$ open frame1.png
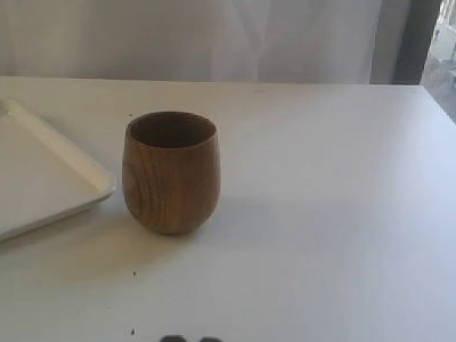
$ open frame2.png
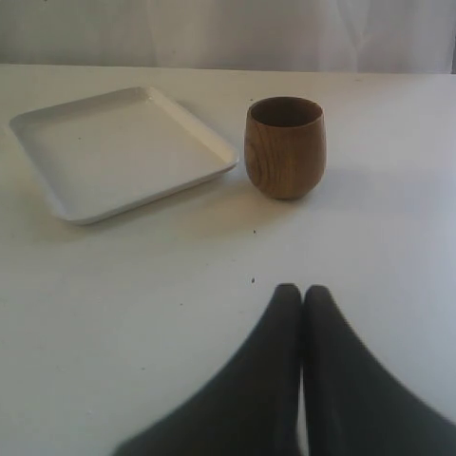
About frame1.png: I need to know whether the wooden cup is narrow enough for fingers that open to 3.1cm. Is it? nope
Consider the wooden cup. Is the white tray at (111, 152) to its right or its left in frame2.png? left
